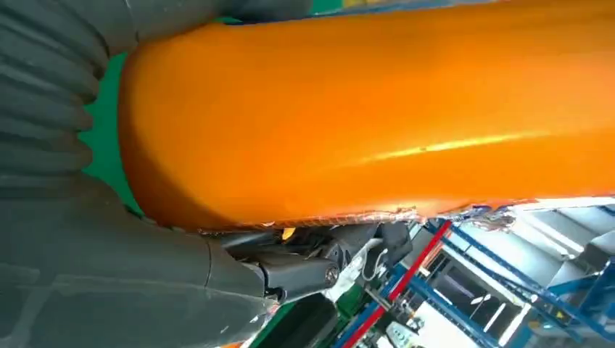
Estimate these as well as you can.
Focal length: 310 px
Question: At what distance from the camera does the surface at (385, 295) appear, in m?
Answer: About 2.358 m

Question: The surface at (391, 242) — depth, in m?
Answer: About 1.030 m

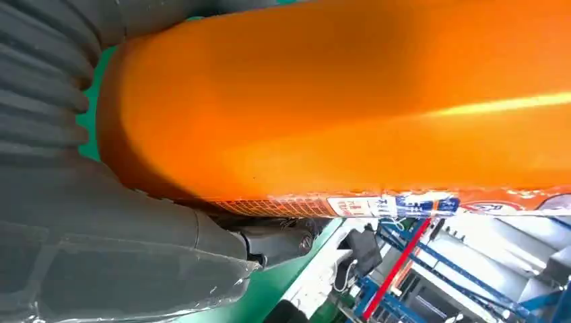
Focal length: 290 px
Question: At what distance from the camera does the surface at (364, 256) appear, in m?
Answer: About 0.986 m

Question: The surface at (373, 254) — depth, in m?
Answer: About 1.001 m

